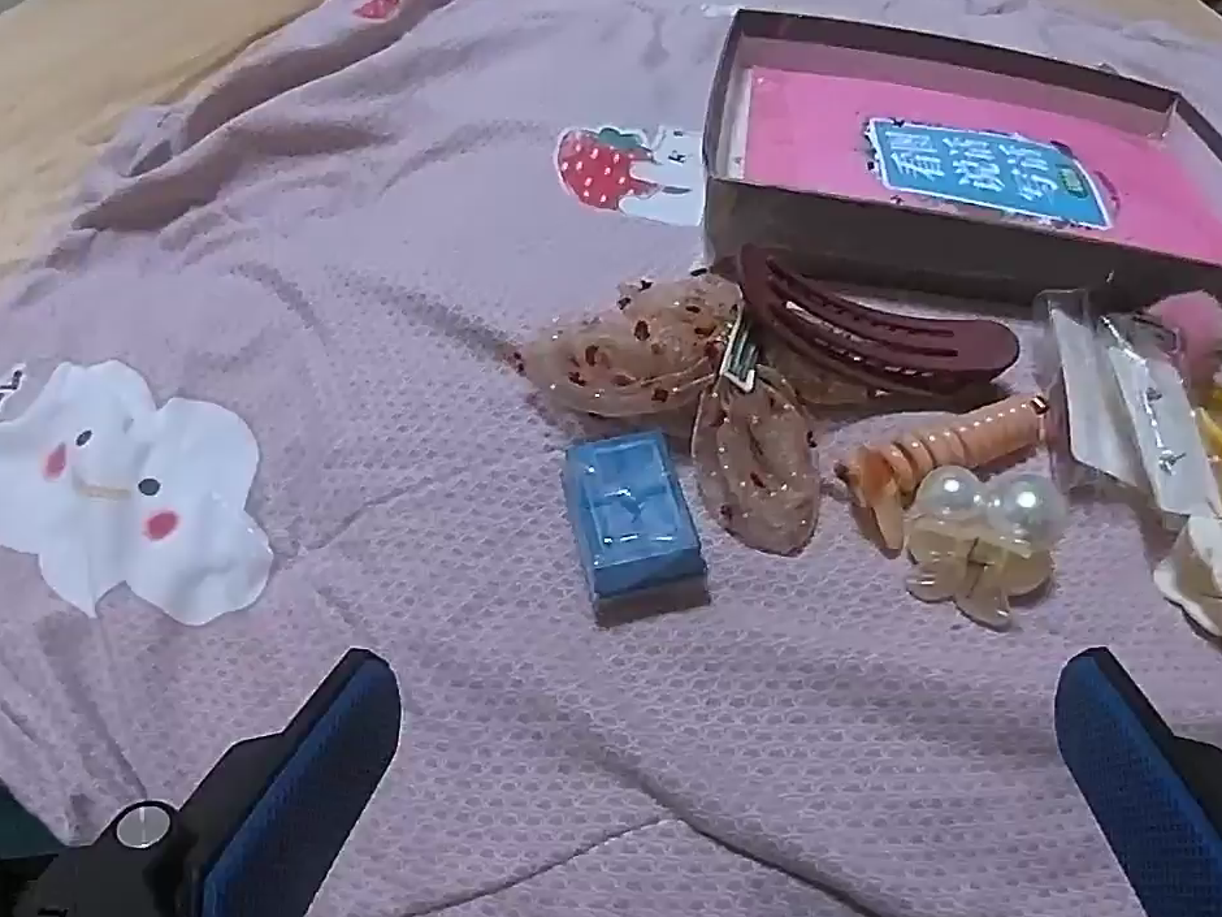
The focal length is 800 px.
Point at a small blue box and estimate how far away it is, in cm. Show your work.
Pixel: (633, 531)
Endpoints: (574, 529), (683, 501)
Apparent size = √((683 − 574)² + (529 − 501)²) = 113 px
Physical size ≈ 3.0 cm
Distance = focal length × physical size / apparent size = 800 × 3.0 / 113 = 21.2 cm
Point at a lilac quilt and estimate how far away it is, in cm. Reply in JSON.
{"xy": [757, 877], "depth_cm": 16.9}
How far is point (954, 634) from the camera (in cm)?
21.2
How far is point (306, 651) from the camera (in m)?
0.20
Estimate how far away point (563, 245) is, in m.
0.32
